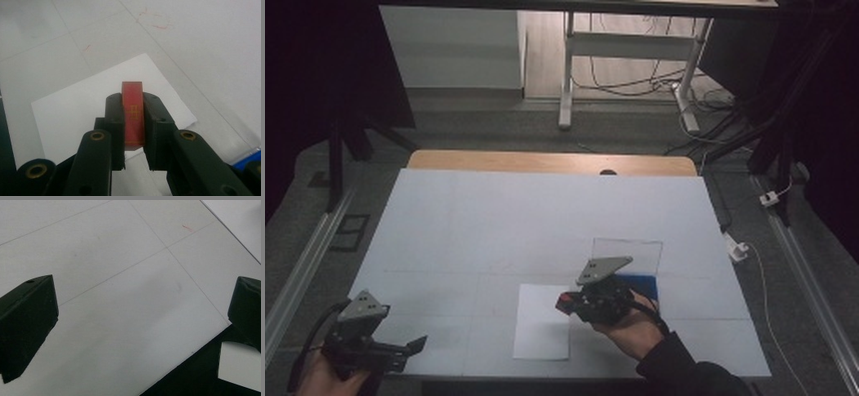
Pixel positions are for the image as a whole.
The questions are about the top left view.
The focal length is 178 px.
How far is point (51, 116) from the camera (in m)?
0.19
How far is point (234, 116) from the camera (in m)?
0.17
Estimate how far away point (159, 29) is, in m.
0.24
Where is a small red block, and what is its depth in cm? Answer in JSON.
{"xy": [133, 117], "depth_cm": 9.0}
